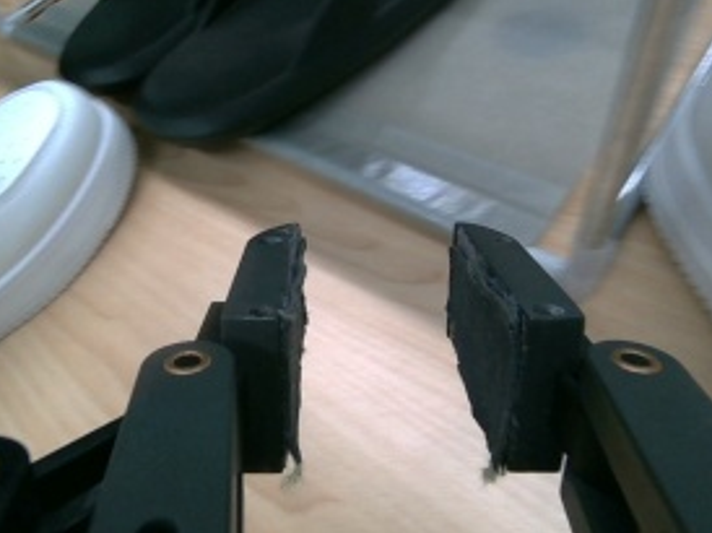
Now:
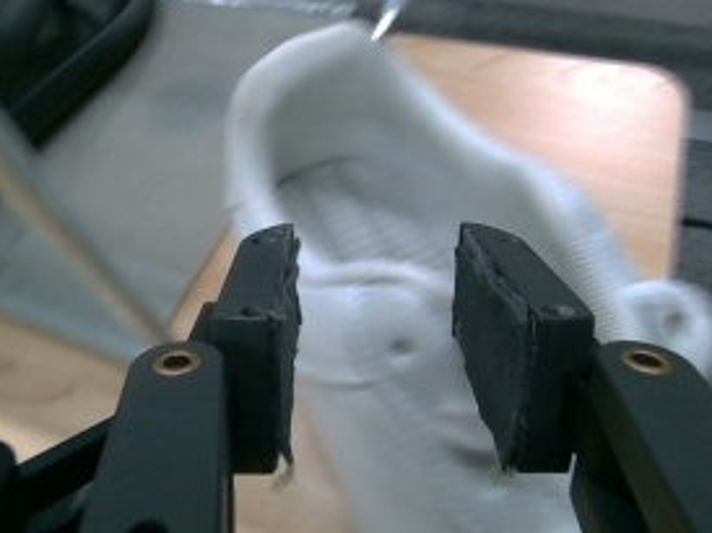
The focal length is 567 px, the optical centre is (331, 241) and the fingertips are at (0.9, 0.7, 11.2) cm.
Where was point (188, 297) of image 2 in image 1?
[565, 209]
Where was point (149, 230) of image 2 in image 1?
[513, 142]
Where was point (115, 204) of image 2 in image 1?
[471, 115]
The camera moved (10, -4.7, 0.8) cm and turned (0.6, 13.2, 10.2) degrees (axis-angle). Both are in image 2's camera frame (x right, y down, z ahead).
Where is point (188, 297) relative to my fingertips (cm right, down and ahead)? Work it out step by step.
In image 1: (565, 209)
Lens distortion: small
With the camera's turn undone = (565, 209) rotated by (-0.6, -13.2, -10.2) degrees = (416, 190)
Parallax in x = 416 - 188 = 228 px
Pixels from centre = 416 - 331 = 85 px
Depth = (focal length × move right - pixels from centre × move ahead) / parallax = (567 × 10 - 85 × 0.8) / 228 = (5670 - 68) / 228 = 5602 / 228 = 24.6 cm
Right of the camera = (x - centre x) × depth / focal length = (188 - 331) × 24.6 / 567 = -6.2 cm
Down from the camera = (y - centre y) × depth / focal length = (297 - 241) × 24.6 / 567 = 2.4 cm
From the fingertips = (right, down, depth) - fingertips = (-6.2, 2.4, 24.6) - (0.9, 0.7, 11.2) = (-7.1, 1.7, 13.4) cm
Is that point where the fingertips would close? no
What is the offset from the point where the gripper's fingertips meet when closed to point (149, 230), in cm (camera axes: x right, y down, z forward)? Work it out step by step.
In image 1: (513, 142)
Lens distortion: small
With the camera's turn undone = (513, 142) rotated by (-0.6, -13.2, -10.2) degrees = (358, 134)
Parallax in x = 358 - 149 = 209 px
Pixels from centre = 358 - 331 = 27 px
Depth = (focal length × move right - pixels from centre × move ahead) / parallax = (567 × 10 - 27 × 0.8) / 209 = (5670 - 21.6) / 209 = 5648.4 / 209 = 27.0 cm
Right of the camera = (x - centre x) × depth / focal length = (149 - 331) × 27.0 / 567 = -8.7 cm
Down from the camera = (y - centre y) × depth / focal length = (230 - 241) × 27.0 / 567 = -0.5 cm
From the fingertips = (right, down, depth) - fingertips = (-8.7, -0.5, 27.0) - (0.9, 0.7, 11.2) = (-9.6, -1.2, 15.8) cm
Is that point where the fingertips would close? no
